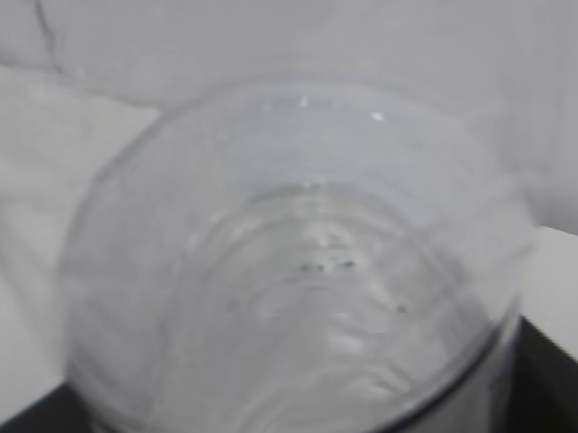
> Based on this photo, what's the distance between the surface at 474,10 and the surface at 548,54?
43 mm
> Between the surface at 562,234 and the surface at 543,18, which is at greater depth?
the surface at 562,234
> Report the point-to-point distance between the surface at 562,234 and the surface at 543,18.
124 mm
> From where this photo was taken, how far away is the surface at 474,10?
302 mm
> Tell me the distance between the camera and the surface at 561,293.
314 mm
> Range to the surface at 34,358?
308 mm
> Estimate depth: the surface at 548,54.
301 mm
